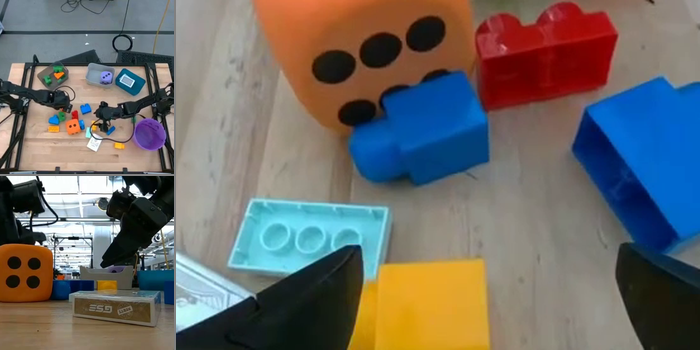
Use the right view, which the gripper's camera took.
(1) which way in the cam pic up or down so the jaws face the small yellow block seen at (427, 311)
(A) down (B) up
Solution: (A) down
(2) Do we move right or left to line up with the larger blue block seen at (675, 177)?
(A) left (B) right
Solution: (B) right
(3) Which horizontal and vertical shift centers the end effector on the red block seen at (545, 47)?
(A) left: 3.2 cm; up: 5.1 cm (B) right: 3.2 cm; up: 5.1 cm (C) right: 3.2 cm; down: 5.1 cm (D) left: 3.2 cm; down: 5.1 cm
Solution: (B) right: 3.2 cm; up: 5.1 cm
